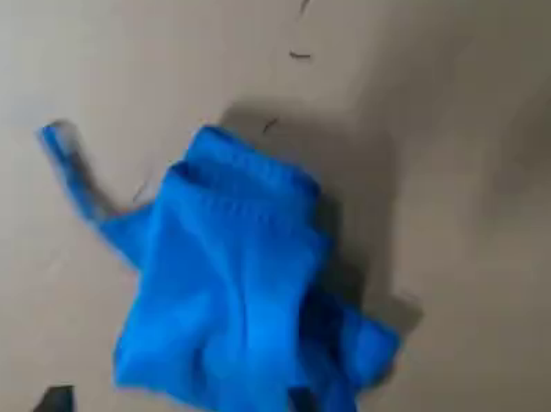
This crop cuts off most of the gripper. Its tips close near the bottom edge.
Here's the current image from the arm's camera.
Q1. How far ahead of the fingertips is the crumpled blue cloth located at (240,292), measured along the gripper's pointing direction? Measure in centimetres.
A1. ~4.8 cm

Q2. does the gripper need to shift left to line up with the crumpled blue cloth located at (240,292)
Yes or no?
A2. no

